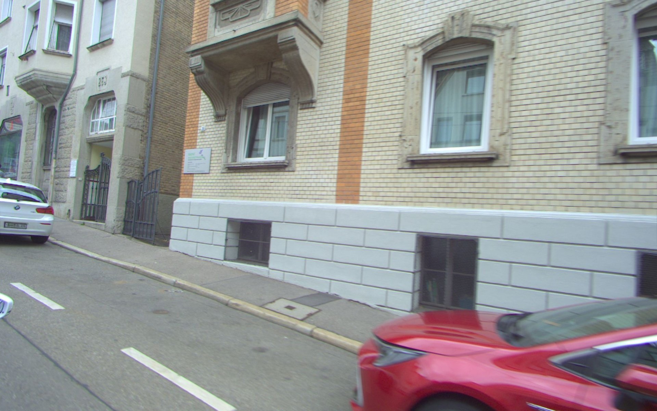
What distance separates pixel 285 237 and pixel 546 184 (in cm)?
450

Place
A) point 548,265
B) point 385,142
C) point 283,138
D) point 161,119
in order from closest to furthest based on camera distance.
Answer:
point 548,265
point 385,142
point 283,138
point 161,119

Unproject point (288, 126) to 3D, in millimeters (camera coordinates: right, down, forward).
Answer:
(-860, -1769, 7071)

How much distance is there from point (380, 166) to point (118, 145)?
8834mm

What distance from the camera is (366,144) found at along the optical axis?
6085mm

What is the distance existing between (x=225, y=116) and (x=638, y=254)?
787 cm

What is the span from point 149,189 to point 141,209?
1.02m

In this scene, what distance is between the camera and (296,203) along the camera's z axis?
6.80 meters

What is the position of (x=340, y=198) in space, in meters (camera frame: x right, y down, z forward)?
(0.20, -0.29, 6.29)

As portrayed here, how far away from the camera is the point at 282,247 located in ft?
22.3

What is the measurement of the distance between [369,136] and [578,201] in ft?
10.7

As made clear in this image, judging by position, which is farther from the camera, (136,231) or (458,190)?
(136,231)

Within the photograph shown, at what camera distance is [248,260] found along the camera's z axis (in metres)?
7.81

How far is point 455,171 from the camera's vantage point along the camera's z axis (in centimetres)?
527

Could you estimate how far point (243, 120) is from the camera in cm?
815

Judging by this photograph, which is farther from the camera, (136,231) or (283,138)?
(136,231)

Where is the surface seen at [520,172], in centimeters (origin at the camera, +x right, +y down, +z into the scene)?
(272, -58, 482)

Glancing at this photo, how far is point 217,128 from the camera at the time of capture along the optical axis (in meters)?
8.21

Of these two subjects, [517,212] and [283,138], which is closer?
[517,212]

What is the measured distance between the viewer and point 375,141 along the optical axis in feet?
19.8

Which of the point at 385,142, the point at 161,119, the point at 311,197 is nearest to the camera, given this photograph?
the point at 385,142

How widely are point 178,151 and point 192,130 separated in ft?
12.2

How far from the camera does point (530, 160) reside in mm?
4763
